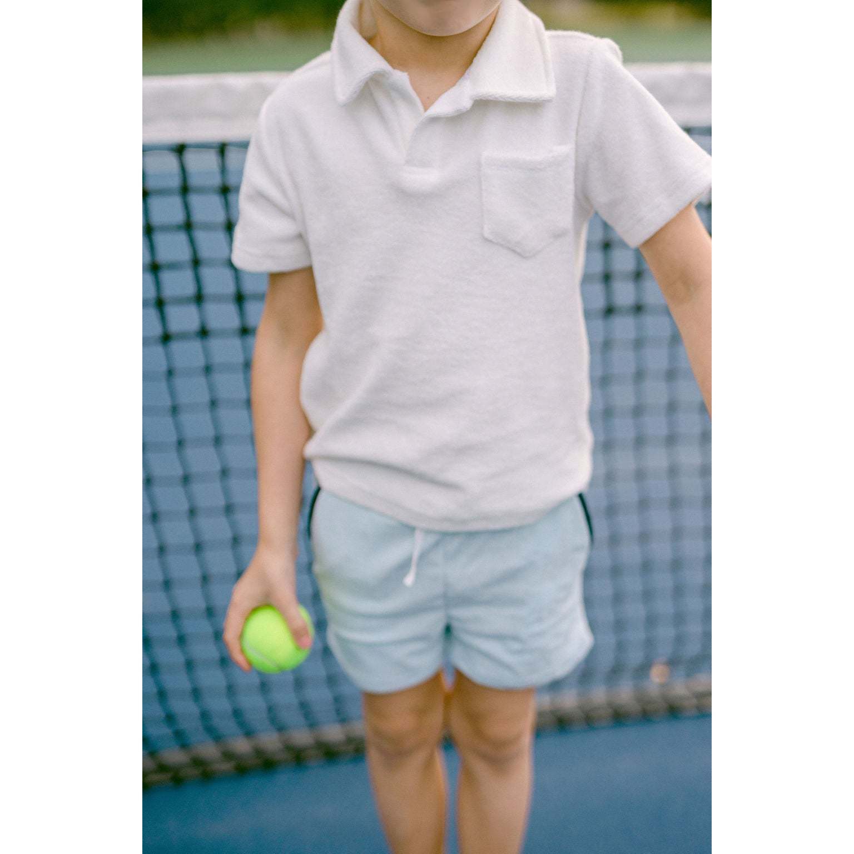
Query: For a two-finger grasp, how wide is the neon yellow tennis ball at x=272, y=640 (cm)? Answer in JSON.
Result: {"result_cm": 6}
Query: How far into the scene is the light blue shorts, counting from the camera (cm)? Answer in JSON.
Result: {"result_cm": 122}
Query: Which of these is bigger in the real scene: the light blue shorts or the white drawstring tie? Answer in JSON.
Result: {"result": "light blue shorts"}
